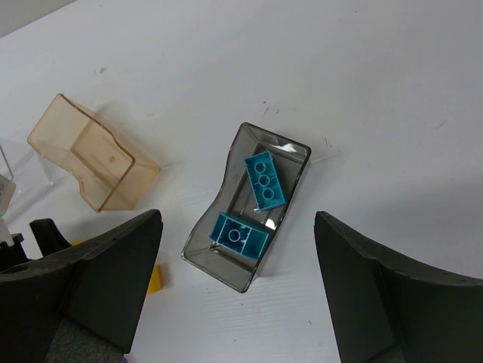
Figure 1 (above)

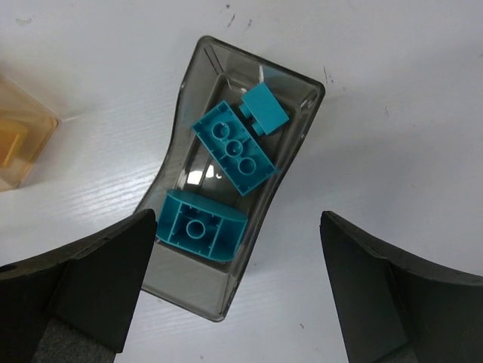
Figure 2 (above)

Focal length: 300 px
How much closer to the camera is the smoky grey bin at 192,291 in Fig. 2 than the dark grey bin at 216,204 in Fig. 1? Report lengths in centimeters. 13.6 centimeters
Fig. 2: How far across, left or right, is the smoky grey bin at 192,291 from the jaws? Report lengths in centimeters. left: 3.2 centimeters
